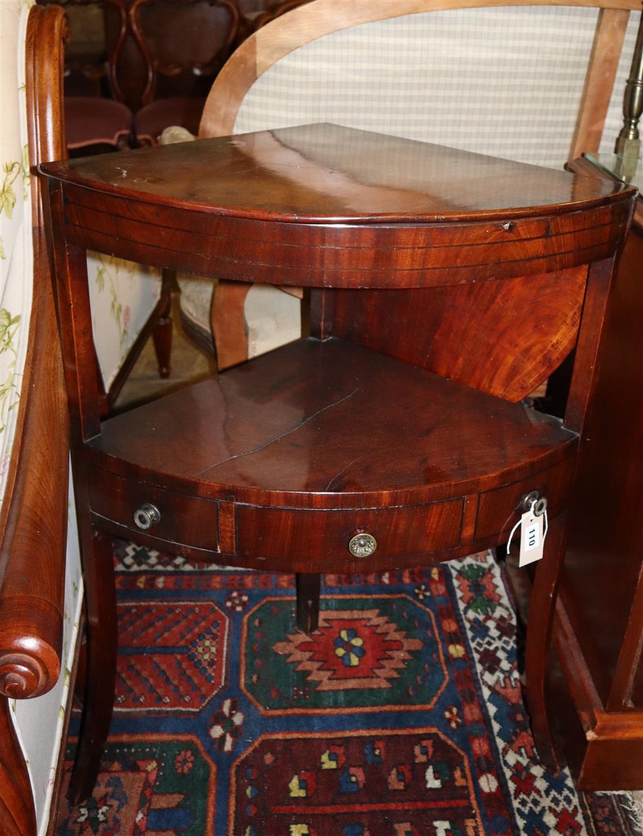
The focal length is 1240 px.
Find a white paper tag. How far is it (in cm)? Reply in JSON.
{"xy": [530, 538], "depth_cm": 137.3}
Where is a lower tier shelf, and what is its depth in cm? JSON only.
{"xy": [326, 463], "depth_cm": 132.7}
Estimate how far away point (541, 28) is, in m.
1.65
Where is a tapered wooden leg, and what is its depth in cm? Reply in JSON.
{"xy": [95, 661], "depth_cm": 148.2}
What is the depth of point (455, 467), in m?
1.32
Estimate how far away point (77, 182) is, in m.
1.21
